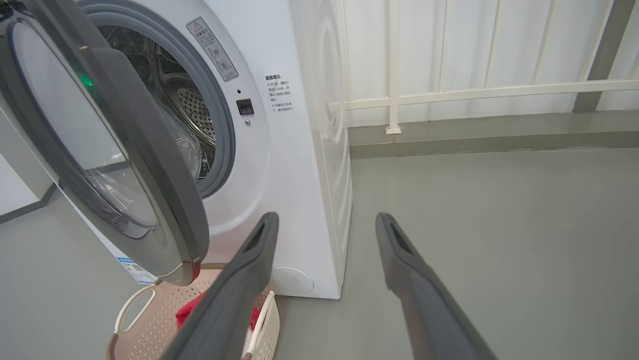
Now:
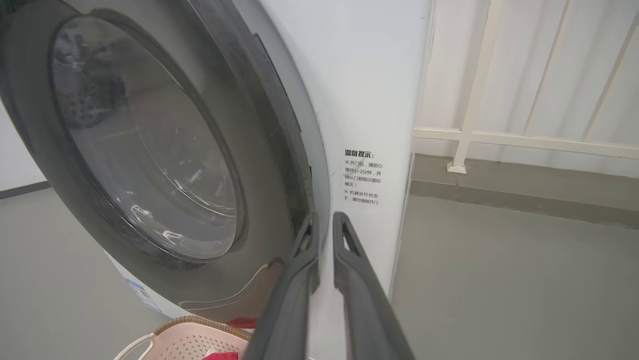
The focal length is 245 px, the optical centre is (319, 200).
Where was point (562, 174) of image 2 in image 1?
[480, 120]
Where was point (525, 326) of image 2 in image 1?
[450, 231]
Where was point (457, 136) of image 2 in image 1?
[387, 102]
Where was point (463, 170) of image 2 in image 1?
[398, 130]
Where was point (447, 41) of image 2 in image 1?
[362, 23]
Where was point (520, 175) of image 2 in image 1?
[445, 127]
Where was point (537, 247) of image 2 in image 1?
[461, 177]
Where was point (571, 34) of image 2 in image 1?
[458, 0]
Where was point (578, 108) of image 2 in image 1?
[478, 61]
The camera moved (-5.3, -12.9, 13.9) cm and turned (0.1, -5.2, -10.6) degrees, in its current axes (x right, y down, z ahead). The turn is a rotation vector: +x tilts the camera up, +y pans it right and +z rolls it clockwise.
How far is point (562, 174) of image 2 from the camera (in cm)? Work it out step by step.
In image 1: (480, 120)
Lens distortion: too large to triangulate
Estimated depth ~ 99.4 cm
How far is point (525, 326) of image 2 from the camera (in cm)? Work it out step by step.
In image 1: (450, 231)
Lens distortion: too large to triangulate
Estimated depth ~ 56.1 cm
